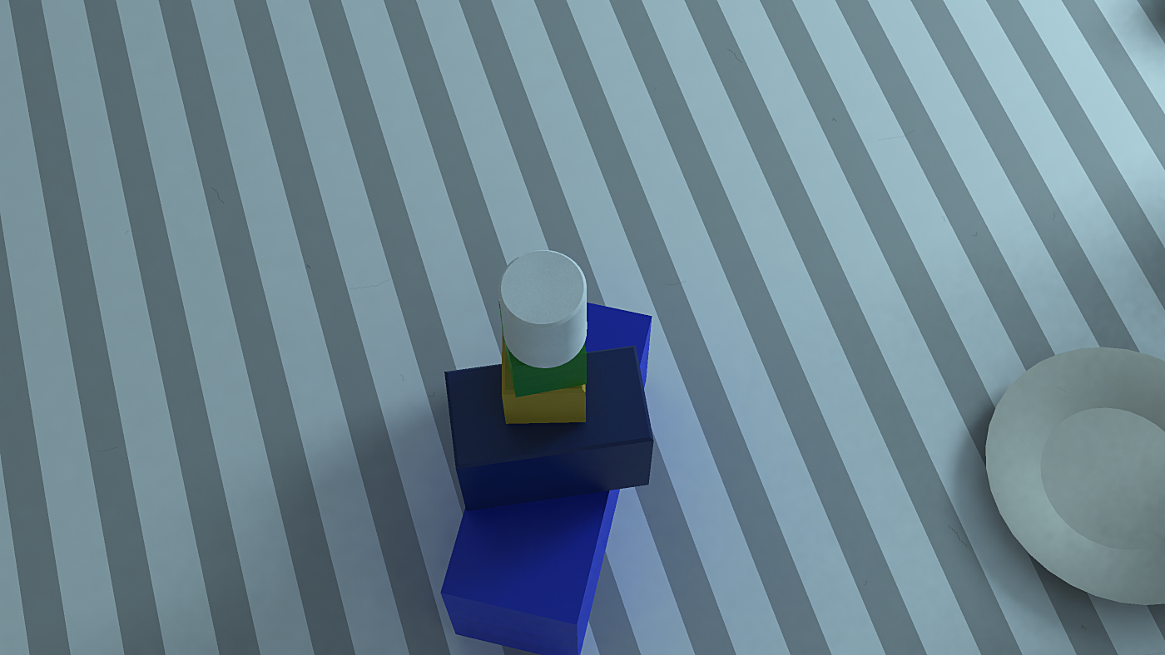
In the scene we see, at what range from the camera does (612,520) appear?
71.2 centimetres

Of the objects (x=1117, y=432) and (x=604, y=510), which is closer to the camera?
(x=604, y=510)

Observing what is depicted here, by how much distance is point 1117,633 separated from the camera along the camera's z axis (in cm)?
68.9

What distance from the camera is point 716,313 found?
769 millimetres

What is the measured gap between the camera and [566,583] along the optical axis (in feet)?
2.039

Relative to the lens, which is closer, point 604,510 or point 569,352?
point 569,352

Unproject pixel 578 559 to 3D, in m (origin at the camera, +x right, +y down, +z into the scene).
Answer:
(-0.002, 0.106, 0.626)

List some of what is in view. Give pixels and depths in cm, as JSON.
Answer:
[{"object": "cylinder", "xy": [543, 308], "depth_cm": 50.3}]

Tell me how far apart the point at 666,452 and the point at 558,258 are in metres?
0.245

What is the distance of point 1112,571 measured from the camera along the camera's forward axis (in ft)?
2.269

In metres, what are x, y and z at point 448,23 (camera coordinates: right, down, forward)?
(-0.084, -0.191, 0.860)

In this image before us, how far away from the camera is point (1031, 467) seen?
720 mm

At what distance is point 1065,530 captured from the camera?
70.6 centimetres

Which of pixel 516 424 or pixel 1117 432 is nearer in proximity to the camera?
pixel 516 424

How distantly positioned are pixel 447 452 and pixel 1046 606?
0.319 metres

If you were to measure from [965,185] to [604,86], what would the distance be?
0.734ft

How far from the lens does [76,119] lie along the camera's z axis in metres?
0.830

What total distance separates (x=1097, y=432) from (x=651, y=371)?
240mm
